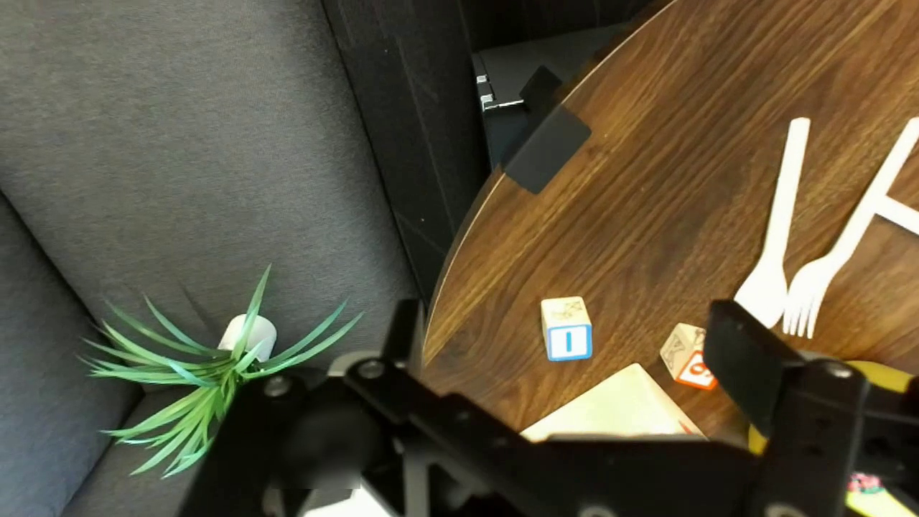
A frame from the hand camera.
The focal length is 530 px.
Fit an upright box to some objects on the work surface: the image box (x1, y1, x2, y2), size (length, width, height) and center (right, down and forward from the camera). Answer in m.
- wooden letter block: [541, 297, 592, 361], [0.031, 0.030, 0.031], [0.071, 0.047, 0.359] m

